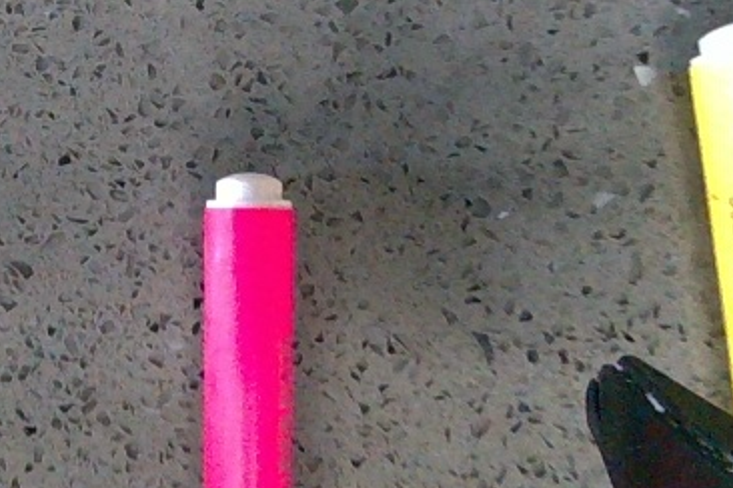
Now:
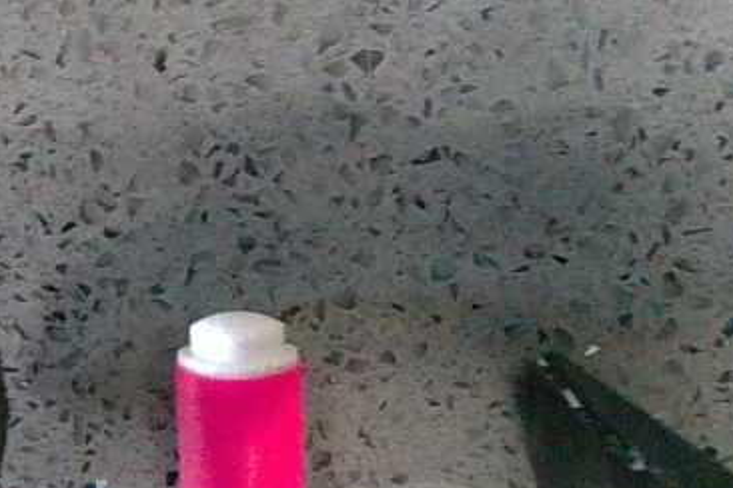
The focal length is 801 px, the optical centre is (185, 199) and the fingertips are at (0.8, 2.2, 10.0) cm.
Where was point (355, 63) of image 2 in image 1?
[337, 7]
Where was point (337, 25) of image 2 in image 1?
out of view
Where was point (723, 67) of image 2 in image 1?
[596, 15]
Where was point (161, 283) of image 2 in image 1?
[194, 159]
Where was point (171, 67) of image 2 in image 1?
[207, 6]
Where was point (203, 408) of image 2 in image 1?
[222, 234]
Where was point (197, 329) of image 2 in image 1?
[220, 183]
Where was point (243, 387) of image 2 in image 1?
[251, 218]
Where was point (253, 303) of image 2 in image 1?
[261, 174]
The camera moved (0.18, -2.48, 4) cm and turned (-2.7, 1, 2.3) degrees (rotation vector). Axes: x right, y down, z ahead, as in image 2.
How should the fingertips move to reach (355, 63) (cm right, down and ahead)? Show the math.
Match in image 1: (337, 7)
Lens distortion: small
Without the rotation = (337, 7) rotated by (2.7, -1, -2.3) degrees = (316, -38)
Parallax in y = -38 − 63 = -101 px
Pixels from centre = -38 − 199 = -237 px
Depth = (focal length × move down − pixels from centre × move ahead) / parallax = (801 × (-2.48) − (-237) × 4) / (-101) = (-1986.48 − (-948)) / (-101) = -1038.48 / (-101) = 10.3 cm
Right of the camera = (x − centre x) × depth / focal length = (355 − 185) × 10.3 / 801 = 2.2 cm
Down from the camera = (y − centre y) × depth / focal length = (63 − 199) × 10.3 / 801 = -1.7 cm
From the fingertips = (right, down, depth) − fingertips = (2.2, -1.7, 10.3) − (0.8, 2.2, 10.0) = (1.4, -3.9, 0.3) cm
Between the fingers? no
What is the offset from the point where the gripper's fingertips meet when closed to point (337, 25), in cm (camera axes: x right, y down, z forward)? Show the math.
Match in image 1: out of view, so can't triangulate
Estimated depth ≈ 10.0 cm
Right of the camera = (x − centre x) × depth / focal length = (337 − 185) × 10.0 / 801 = 1.9 cm
Down from the camera = (y − centre y) × depth / focal length = (25 − 199) × 10.0 / 801 = -2.2 cm
From the fingertips = (right, down, depth) − fingertips = (1.9, -2.2, 10.0) − (0.8, 2.2, 10.0) = (1.1, -4.4, 0.0) cm
Between the fingers? no
